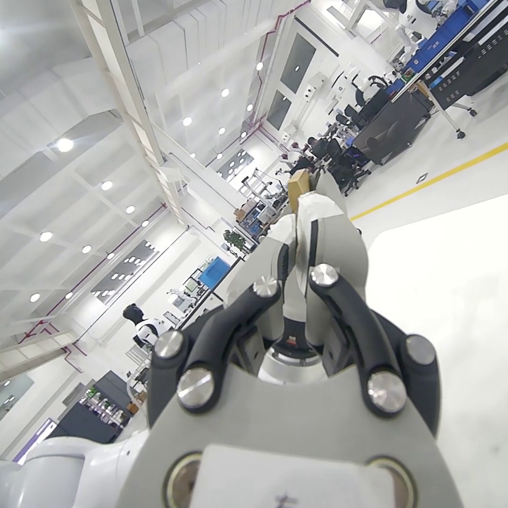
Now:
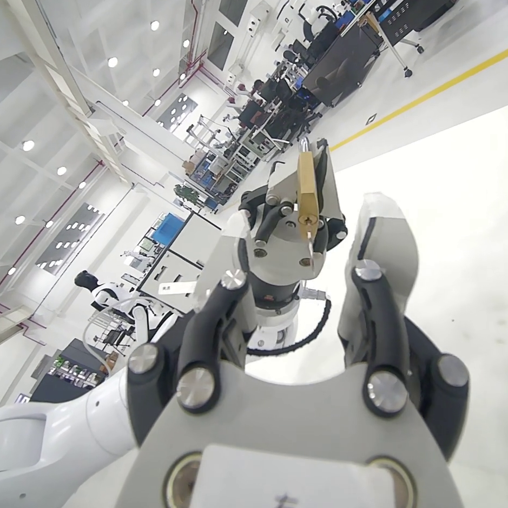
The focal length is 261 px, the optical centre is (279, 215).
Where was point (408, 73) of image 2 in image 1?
[460, 135]
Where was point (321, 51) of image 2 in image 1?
[372, 114]
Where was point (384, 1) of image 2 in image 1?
[435, 69]
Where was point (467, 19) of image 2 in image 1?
out of view
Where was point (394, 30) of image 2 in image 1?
[445, 95]
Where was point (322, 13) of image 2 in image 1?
[374, 81]
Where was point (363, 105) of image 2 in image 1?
[414, 164]
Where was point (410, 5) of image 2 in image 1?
[461, 73]
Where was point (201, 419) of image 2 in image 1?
on the gripper
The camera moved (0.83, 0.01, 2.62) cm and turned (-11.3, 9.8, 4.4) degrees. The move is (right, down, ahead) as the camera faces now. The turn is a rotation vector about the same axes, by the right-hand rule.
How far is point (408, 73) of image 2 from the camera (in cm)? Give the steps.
Match in image 1: (460, 135)
Lens distortion: small
With the camera's turn undone = (460, 135) rotated by (11.3, -9.8, -4.4) degrees = (404, 73)
Shift in x = 404 - 408 = -4 px, too small to triangulate
Depth: about 241.5 cm
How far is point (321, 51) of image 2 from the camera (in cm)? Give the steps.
Match in image 1: (372, 114)
Lens distortion: small
With the camera's turn undone = (372, 114) rotated by (11.3, -9.8, -4.4) degrees = (321, 50)
Shift in y = 50 - 51 = -1 px, too small to triangulate
Depth: about 362.5 cm
